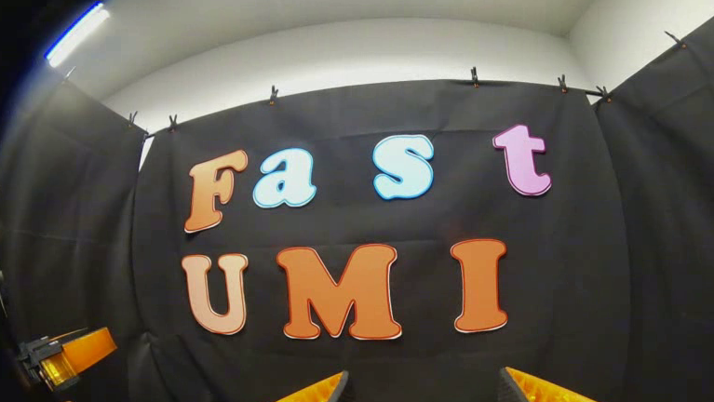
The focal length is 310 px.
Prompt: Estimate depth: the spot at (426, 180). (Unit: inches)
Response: 34.2 inches

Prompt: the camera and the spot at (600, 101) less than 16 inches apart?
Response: nope

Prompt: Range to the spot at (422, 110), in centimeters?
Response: 98.0 centimeters

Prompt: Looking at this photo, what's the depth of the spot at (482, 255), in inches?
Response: 30.0 inches

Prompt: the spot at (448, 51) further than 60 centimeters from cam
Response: yep

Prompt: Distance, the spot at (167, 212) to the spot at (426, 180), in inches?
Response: 37.0 inches

